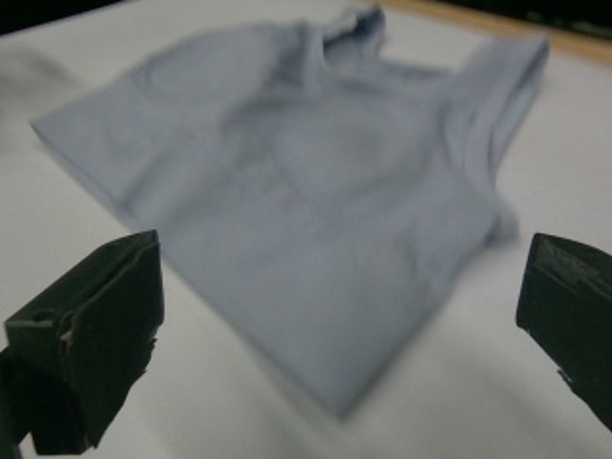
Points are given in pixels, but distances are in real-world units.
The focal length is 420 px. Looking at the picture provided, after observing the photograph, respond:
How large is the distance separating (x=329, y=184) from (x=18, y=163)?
23.2 cm

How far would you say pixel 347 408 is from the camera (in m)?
0.164

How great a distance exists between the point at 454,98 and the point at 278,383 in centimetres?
24.2

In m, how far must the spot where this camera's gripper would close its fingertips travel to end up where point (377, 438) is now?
0.089

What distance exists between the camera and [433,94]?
313 mm

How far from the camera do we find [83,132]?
304 mm

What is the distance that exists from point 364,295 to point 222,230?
0.080m

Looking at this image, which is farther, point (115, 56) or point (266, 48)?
point (115, 56)

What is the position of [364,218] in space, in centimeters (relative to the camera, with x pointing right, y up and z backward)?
(3.1, 0.6, -22.5)

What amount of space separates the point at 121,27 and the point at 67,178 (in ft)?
0.952

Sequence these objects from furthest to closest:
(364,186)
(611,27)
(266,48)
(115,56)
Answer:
1. (611,27)
2. (115,56)
3. (266,48)
4. (364,186)

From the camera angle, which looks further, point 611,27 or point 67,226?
point 611,27

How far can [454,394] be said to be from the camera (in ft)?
0.553

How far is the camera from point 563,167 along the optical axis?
10.48 inches

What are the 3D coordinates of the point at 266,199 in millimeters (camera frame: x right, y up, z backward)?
(-22, 17, -233)

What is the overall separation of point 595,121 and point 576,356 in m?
0.292

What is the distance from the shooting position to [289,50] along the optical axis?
32.3cm

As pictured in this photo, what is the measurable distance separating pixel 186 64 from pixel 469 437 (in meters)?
0.310

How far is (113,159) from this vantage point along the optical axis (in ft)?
0.933

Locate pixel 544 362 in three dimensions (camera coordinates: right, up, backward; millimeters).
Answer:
(100, -56, -176)

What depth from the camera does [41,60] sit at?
16.68 inches

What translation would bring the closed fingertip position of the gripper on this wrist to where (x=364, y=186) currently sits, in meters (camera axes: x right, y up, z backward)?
(0.027, 0.031, -0.126)

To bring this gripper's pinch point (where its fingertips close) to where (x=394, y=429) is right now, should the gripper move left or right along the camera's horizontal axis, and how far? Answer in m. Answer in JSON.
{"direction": "right", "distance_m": 0.028}

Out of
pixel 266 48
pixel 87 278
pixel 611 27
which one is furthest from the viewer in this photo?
pixel 611 27

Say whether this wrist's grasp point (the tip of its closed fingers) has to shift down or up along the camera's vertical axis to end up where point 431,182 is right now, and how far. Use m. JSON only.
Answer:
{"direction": "up", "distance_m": 0.034}

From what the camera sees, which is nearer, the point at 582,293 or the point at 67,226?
the point at 582,293

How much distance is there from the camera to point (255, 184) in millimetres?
239
